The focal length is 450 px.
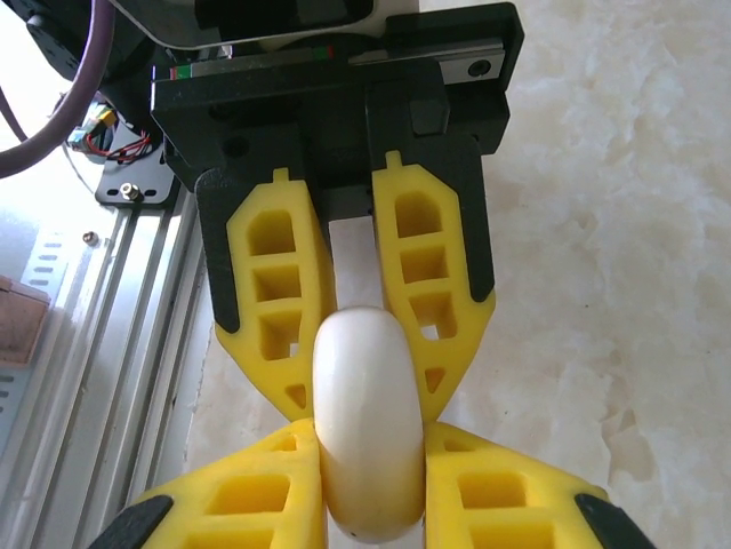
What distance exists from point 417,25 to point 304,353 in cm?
8.5

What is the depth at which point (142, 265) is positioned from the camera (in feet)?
1.155

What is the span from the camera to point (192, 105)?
106 mm

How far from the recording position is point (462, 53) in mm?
115

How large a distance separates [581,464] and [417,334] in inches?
8.63

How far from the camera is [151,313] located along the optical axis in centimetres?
33.6

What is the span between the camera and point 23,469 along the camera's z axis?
12.03 inches

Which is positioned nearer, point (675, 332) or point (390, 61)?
point (390, 61)

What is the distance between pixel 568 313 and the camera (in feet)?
0.964

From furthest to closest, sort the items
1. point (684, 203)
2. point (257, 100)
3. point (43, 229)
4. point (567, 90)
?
point (43, 229)
point (567, 90)
point (684, 203)
point (257, 100)

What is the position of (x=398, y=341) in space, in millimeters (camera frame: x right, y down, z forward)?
(6, 12, 88)

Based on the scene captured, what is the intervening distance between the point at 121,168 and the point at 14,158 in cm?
30.7

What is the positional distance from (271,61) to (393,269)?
58mm

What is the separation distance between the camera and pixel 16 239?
38.0 cm

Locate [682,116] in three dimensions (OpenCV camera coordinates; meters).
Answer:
(0.236, -0.122, 0.332)

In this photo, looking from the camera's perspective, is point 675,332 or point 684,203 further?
point 684,203

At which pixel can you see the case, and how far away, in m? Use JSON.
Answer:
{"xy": [362, 423], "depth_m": 0.078}

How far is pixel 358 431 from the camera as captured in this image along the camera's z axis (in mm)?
77
